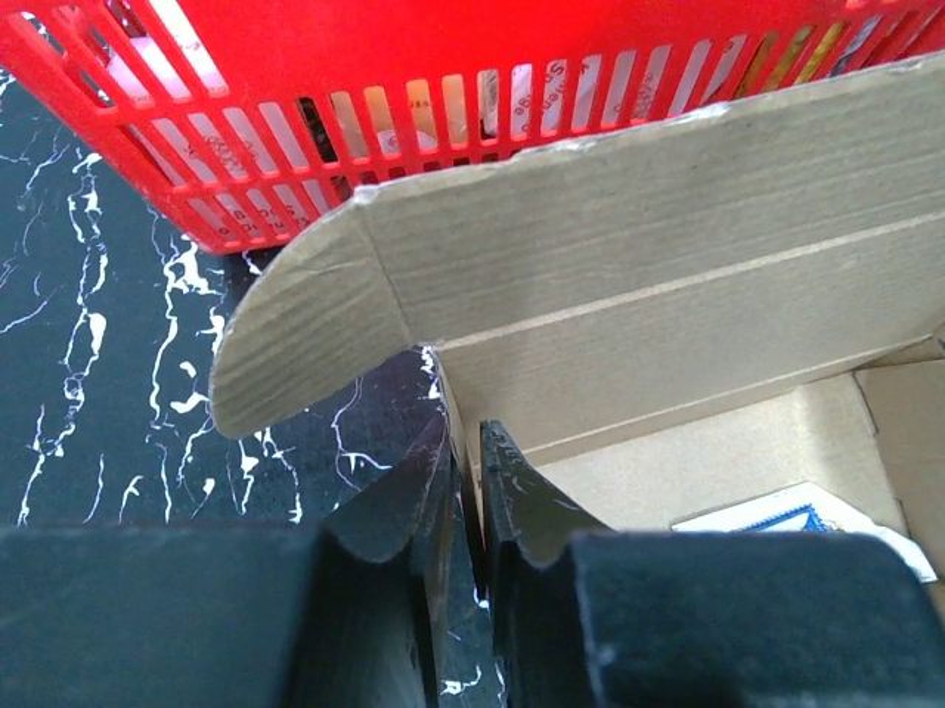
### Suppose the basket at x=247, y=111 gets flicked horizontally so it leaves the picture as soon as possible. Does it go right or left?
left

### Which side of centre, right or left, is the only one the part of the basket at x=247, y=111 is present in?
left

